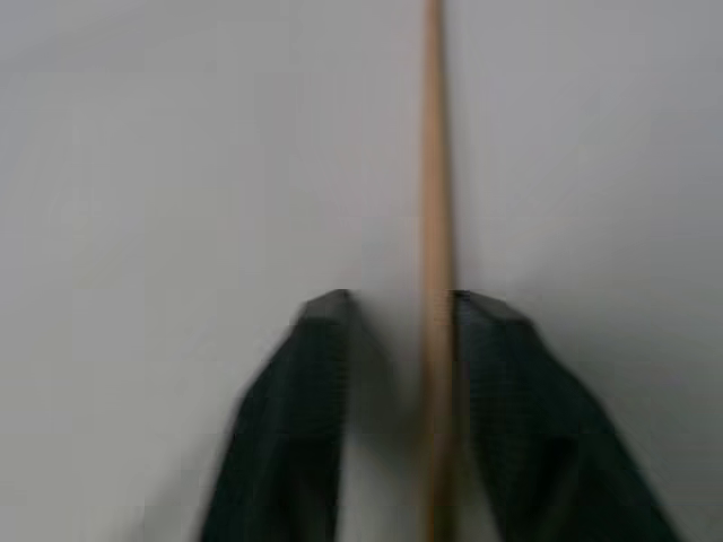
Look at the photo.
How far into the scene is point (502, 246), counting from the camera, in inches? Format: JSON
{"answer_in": 4.1}
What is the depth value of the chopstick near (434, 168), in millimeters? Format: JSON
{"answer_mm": 110}
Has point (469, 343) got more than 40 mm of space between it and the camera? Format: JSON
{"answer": true}
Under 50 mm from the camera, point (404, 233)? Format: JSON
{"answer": false}
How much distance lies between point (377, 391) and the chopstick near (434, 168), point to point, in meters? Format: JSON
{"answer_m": 0.055}
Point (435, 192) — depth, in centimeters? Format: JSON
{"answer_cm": 10.7}
